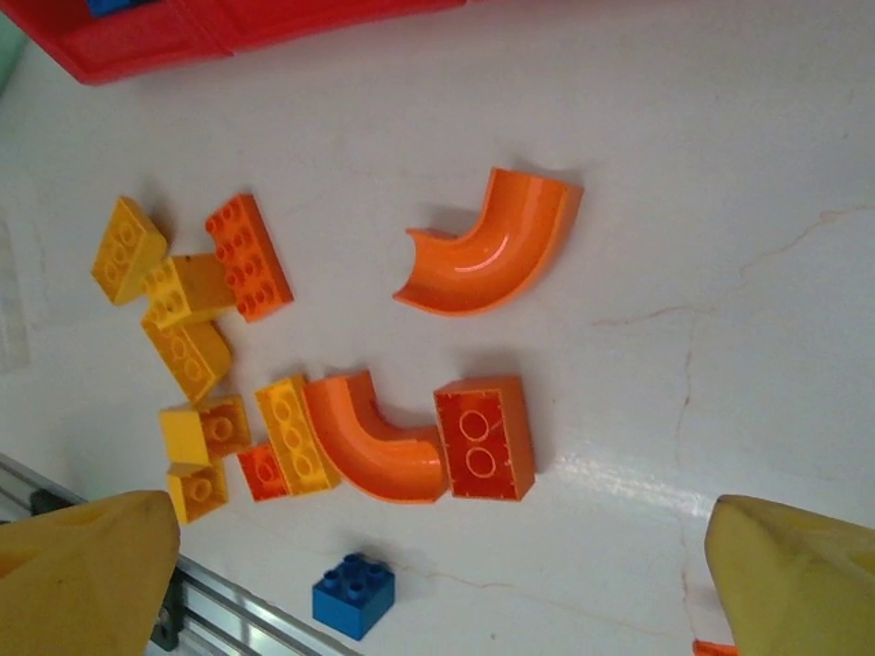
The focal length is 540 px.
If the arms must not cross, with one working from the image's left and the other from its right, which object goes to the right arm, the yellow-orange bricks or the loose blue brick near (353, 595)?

the loose blue brick

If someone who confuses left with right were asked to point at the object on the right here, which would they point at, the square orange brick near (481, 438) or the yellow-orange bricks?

the yellow-orange bricks

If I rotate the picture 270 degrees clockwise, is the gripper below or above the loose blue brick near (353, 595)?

above

